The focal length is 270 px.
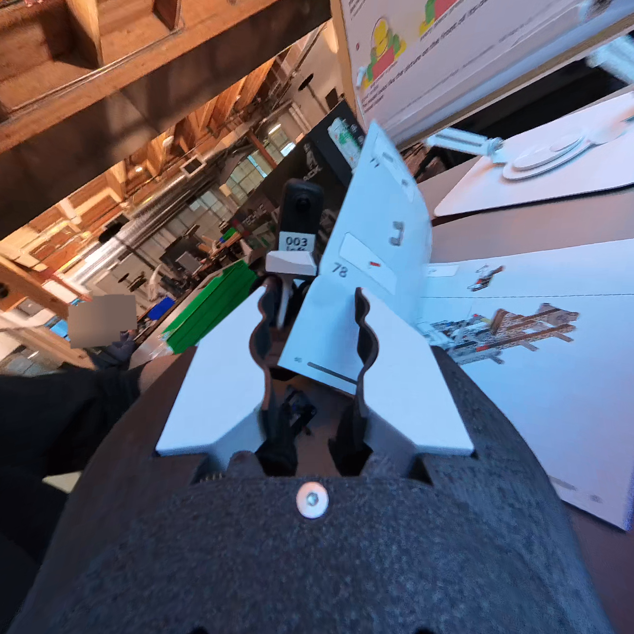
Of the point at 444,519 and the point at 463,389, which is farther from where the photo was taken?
the point at 463,389

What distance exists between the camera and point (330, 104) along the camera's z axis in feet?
15.039

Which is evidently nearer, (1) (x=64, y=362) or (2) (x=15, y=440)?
(2) (x=15, y=440)

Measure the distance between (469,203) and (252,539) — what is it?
1.324ft

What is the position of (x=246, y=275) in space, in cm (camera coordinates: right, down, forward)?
(-18.8, -10.9, 70.8)

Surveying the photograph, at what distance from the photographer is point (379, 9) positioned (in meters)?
0.275

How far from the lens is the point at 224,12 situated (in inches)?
155.81

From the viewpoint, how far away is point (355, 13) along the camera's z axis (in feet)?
0.988

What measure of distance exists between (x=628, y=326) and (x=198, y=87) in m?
5.480

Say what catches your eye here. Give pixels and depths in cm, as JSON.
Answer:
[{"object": "open booklet", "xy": [514, 394], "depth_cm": 16.2}, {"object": "green box", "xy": [213, 305], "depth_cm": 65.9}, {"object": "picture board", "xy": [429, 51], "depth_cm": 24.2}]

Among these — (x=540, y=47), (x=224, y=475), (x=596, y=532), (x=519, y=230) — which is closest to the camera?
(x=224, y=475)

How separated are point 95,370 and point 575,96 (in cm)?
148.1

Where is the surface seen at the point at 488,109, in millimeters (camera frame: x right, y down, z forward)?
(651, -787, 1007)

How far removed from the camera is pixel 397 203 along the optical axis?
198 mm

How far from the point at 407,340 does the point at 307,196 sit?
8.83 inches

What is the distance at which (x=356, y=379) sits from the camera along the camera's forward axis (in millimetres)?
146

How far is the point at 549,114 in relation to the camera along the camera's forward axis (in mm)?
936

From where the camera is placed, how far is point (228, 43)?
411.4 centimetres
